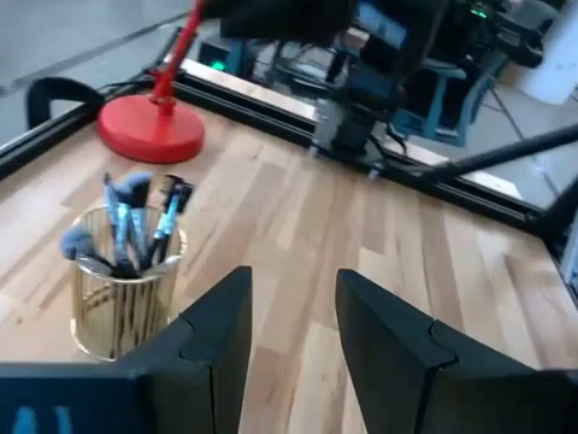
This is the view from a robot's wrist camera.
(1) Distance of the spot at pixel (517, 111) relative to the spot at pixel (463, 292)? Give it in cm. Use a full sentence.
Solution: The segment joining the spot at pixel (463, 292) and the spot at pixel (517, 111) has a length of 444.8 centimetres.
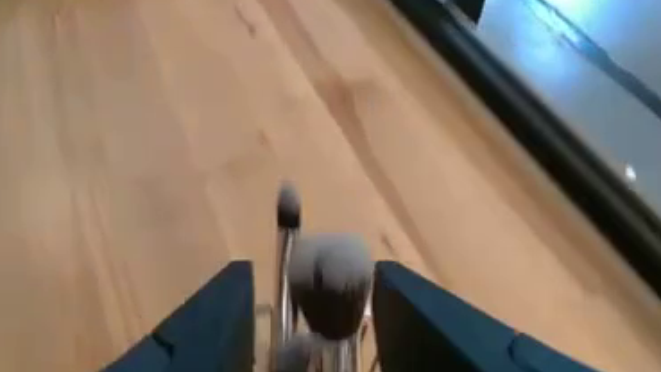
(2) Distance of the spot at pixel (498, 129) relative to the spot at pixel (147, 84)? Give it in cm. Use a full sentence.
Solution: The segment joining the spot at pixel (147, 84) and the spot at pixel (498, 129) has a length of 21.8 centimetres.
